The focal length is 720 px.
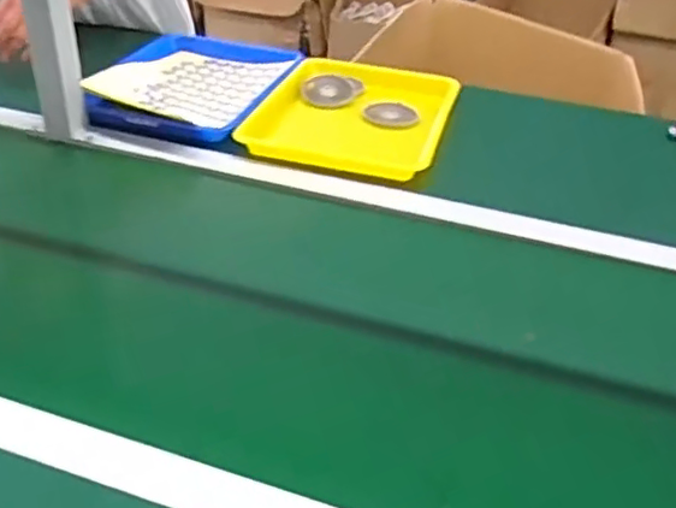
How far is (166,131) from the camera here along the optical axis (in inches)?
36.31

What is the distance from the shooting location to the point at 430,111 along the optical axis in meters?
1.013

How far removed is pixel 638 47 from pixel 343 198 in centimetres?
175.2

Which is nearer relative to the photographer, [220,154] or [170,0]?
[220,154]

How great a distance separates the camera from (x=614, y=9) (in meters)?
2.206

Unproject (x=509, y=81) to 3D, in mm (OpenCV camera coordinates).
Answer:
(370, -373, 1564)

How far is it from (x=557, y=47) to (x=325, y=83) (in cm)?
64.6

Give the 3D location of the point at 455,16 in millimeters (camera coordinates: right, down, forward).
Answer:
(253, -512, 1560)

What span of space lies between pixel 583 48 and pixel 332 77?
64.0 centimetres

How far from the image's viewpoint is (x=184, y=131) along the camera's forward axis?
91.7cm

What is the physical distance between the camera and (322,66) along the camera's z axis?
43.93 inches

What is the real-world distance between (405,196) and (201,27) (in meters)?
2.182

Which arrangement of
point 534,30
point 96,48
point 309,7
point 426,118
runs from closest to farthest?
1. point 426,118
2. point 96,48
3. point 534,30
4. point 309,7

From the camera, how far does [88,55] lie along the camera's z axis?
1.261 meters

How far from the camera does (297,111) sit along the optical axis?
1.029m

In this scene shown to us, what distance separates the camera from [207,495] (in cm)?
51.1

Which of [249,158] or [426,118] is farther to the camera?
[426,118]

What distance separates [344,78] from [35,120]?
431 millimetres

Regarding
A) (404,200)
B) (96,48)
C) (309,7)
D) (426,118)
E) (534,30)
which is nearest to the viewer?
(404,200)

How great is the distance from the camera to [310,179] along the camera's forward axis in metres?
0.867

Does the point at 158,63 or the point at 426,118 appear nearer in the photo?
the point at 426,118

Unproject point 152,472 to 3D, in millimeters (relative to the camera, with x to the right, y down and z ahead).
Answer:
(-133, 157, 520)

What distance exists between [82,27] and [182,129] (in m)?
0.493
